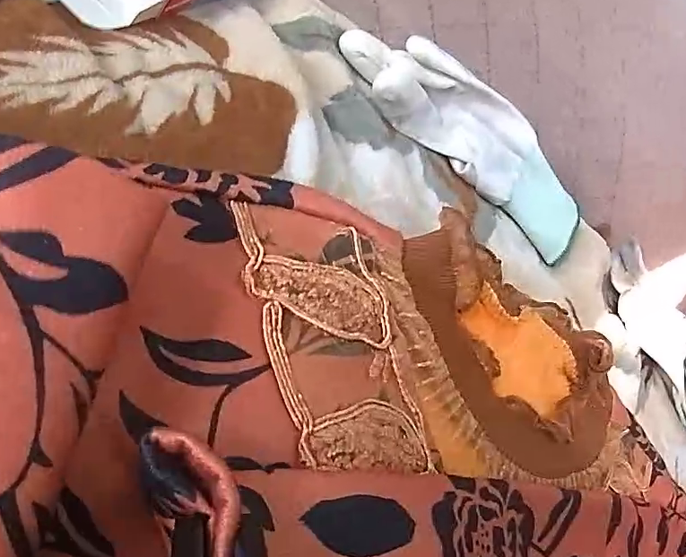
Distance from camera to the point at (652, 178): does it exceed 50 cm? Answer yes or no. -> no
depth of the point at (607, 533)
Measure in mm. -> About 230 mm.
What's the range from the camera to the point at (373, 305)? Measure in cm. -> Depth: 18.6 cm.
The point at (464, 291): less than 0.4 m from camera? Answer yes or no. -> yes
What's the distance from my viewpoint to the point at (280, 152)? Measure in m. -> It's about 0.210 m away.
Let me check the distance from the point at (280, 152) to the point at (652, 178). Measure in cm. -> Best guess: 30.9 cm.
